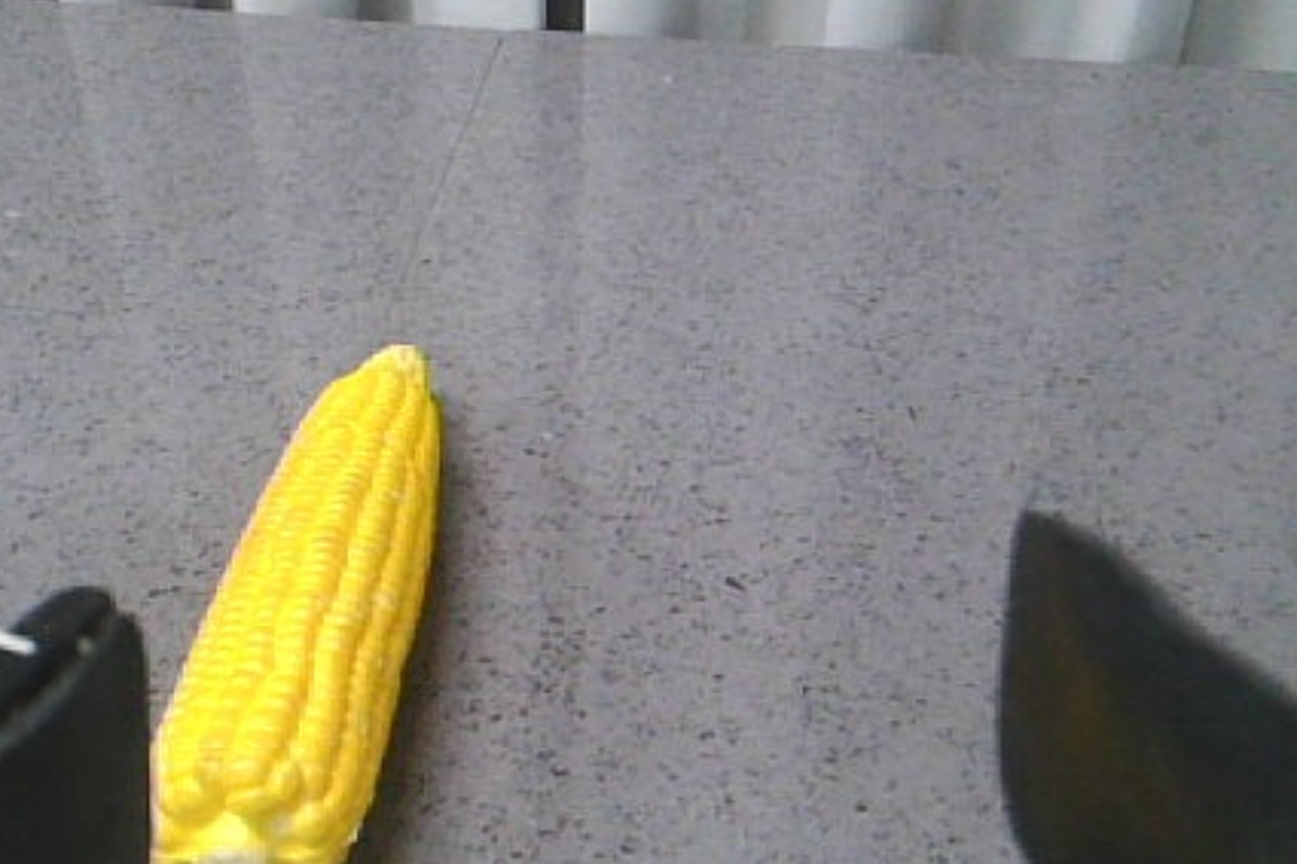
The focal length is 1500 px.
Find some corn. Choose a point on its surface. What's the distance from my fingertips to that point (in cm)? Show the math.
Where the fingertips would meet: at (593, 685), depth ≈ 11.7 cm
Corn: at (270, 743), depth ≈ 30.2 cm
Ahead = object depth - fingertip depth = 30.2 - 11.7 = 18.5 cm
Right of the fingertips ≈ -6.0 cm
Down from the fingertips ≈ 6.2 cm
Total distance = √(ahead² + right² + down²) = √(18.5² + (-6.0)² + 6.2²) = 20.4 cm
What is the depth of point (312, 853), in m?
0.304
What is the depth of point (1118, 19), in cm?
68.6
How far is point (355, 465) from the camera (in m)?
0.376
